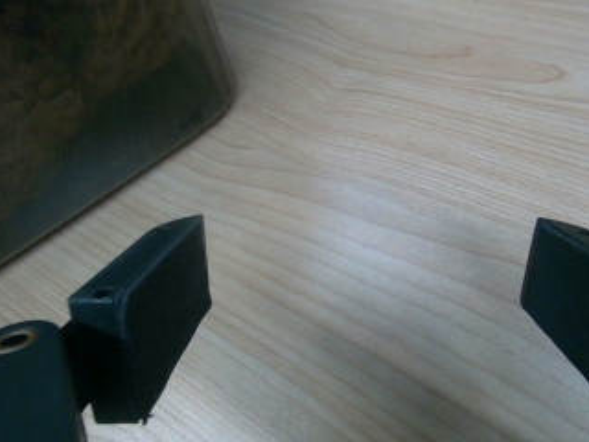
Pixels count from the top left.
Judging by depth only, is the surface at (418, 400) nearer to the viewer than the surface at (582, 133)? Answer yes or no. Answer: yes
Does the surface at (297, 50) fall at a range of less than 0.42 m from the camera? Answer yes or no. Answer: yes
Depth reading at the surface at (293, 150), in meters? Answer in a sentence. Answer: The camera sees the surface at (293, 150) at a depth of 0.180 m.
Depth estimate for the surface at (470, 104), please. Answer in meters. Answer in a sentence. Answer: From the viewpoint of this photo, the surface at (470, 104) is 0.171 m away.
How far from the camera would you say the surface at (45, 332) is, in meters? Answer in a sentence. Answer: The depth of the surface at (45, 332) is 0.065 m.
Looking at this photo, what's the depth of the surface at (470, 32), in meters? Answer in a sentence. Answer: From the viewpoint of this photo, the surface at (470, 32) is 0.194 m away.
